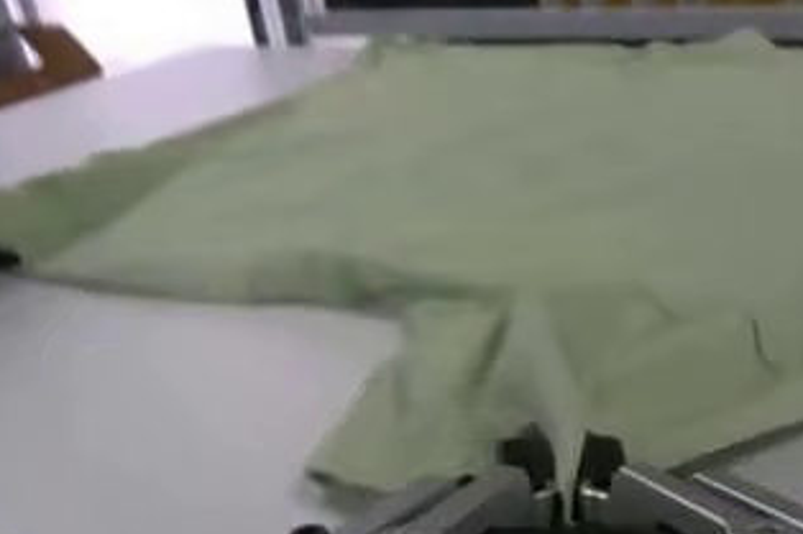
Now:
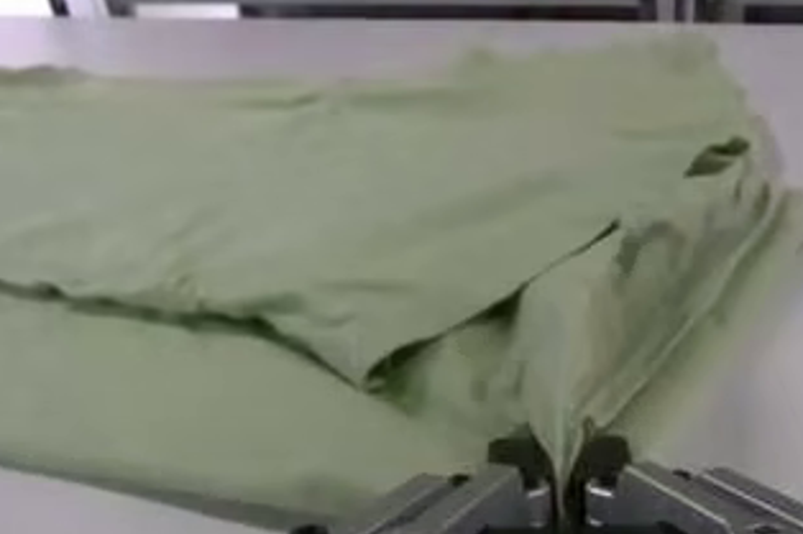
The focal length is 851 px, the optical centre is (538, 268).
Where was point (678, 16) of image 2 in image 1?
out of view
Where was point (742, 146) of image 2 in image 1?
out of view
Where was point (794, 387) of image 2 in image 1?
out of view
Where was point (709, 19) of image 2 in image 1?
out of view
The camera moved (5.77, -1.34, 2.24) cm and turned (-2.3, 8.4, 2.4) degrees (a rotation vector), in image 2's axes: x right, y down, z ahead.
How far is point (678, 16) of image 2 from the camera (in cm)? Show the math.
In image 1: out of view, so can't triangulate
Depth ≈ 100.8 cm
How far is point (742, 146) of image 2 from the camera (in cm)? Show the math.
In image 1: out of view, so can't triangulate
Depth ≈ 42.0 cm
